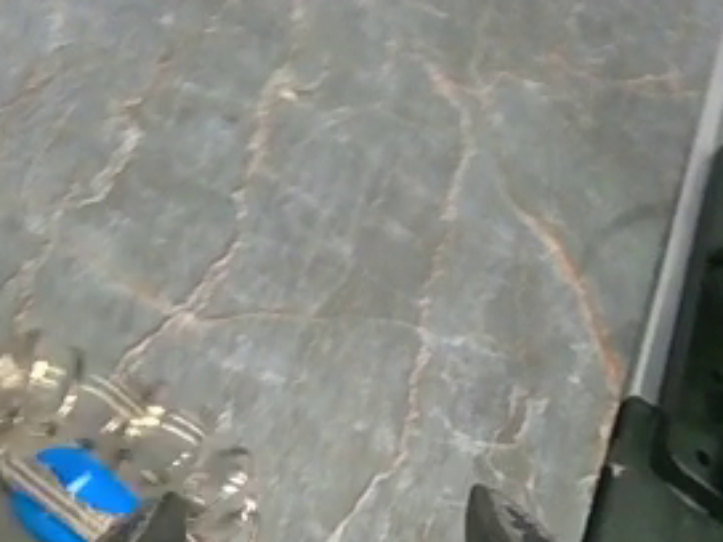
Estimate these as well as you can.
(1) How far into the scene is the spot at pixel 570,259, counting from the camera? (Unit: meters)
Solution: 0.384 m
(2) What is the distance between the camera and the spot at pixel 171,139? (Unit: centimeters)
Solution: 31.6 cm
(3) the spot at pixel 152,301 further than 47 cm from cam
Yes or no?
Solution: no
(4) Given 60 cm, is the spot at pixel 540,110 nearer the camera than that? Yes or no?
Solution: yes
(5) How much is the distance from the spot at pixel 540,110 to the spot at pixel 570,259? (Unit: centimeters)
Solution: 7.4 cm
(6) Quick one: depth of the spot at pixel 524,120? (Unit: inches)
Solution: 16.4 in
